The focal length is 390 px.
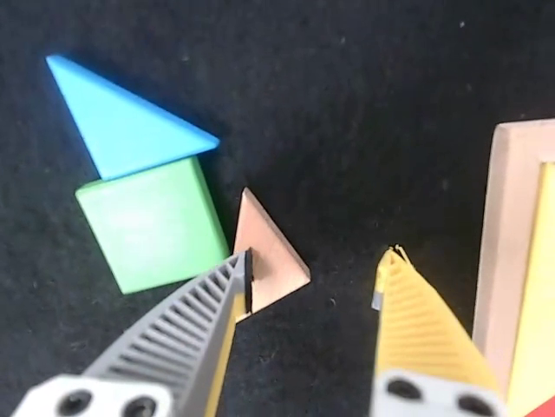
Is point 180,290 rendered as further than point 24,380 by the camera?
No

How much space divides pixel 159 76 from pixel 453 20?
0.079 m

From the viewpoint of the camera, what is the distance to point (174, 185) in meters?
0.108

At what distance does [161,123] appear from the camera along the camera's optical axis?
10.4 centimetres

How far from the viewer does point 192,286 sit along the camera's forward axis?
0.104 metres

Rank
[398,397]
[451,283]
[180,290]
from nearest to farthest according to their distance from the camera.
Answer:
[398,397]
[180,290]
[451,283]

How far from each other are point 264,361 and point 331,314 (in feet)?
0.099

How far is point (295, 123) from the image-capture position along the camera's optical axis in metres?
0.111

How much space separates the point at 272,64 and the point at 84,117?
2.02 inches

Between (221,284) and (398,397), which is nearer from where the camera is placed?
(398,397)

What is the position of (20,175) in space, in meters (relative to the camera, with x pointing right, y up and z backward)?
(-0.073, 0.008, -0.117)

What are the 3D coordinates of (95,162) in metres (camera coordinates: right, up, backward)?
(-0.047, 0.011, -0.107)

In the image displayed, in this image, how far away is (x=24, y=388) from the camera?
0.145 metres

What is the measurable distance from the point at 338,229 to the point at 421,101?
0.143 ft

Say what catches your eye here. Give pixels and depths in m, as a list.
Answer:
- green square (147,223): 0.112 m
- light blue triangle (121,126): 0.104 m
- small tan triangle (270,257): 0.122 m
- tray (504,260): 0.119 m

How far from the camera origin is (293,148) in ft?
0.373

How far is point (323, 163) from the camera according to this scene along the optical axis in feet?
0.377

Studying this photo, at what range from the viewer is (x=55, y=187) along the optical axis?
0.388 feet
